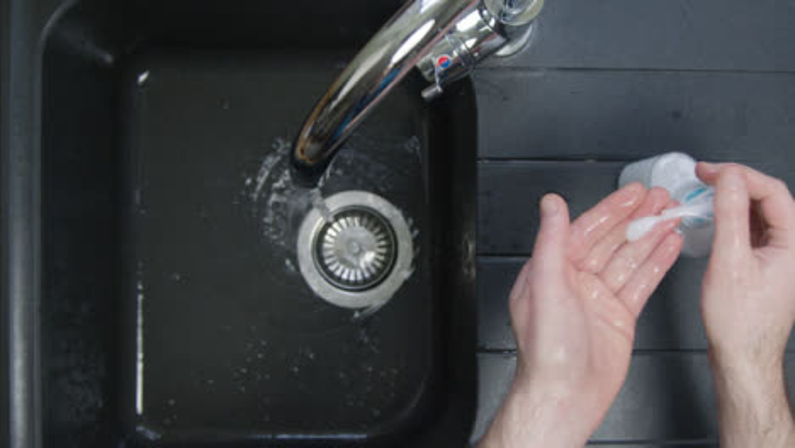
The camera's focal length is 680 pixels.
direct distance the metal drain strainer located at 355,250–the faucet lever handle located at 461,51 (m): 0.249
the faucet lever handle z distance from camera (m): 0.489
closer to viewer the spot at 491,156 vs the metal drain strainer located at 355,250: spot at 491,156
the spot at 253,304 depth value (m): 0.654
